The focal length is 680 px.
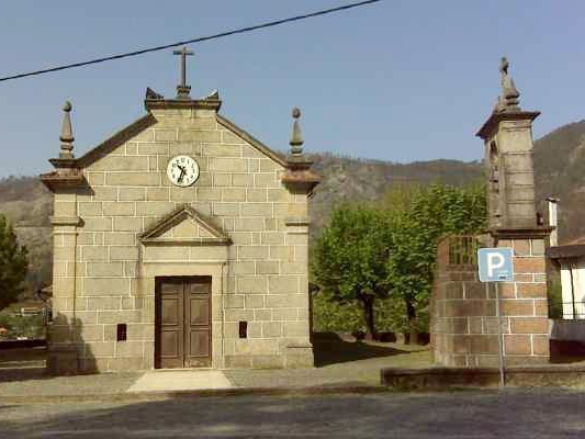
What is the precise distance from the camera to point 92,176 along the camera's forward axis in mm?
19142

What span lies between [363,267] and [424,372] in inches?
989

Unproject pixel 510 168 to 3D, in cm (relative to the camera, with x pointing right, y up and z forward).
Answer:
(541, 126, 1684)

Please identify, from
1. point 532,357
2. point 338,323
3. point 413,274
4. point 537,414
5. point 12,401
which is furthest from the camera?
point 338,323

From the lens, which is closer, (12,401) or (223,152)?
(12,401)

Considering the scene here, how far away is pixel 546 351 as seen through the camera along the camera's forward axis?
16241 millimetres

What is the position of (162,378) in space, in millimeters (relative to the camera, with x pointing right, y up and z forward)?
(-3249, -3978, 16941)

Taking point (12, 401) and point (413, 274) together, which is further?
point (413, 274)

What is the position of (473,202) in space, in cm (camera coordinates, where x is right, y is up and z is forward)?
(938, 88, 3523)

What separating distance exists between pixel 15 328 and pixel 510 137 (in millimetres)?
49478

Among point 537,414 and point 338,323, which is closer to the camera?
point 537,414

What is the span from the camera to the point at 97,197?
62.6 ft

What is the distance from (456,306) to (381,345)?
56.9 ft

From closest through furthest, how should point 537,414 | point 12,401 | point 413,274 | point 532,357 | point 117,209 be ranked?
point 537,414 → point 12,401 → point 532,357 → point 117,209 → point 413,274

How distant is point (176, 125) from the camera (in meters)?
19.8

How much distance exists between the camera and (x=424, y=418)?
989 centimetres

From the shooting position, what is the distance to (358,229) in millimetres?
40746

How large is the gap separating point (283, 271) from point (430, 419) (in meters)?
10.1

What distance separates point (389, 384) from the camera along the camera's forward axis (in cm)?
1347

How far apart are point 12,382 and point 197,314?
514 cm

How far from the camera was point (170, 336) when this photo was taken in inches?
752

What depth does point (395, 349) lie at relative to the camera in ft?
94.3

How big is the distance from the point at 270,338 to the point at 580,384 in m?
8.62
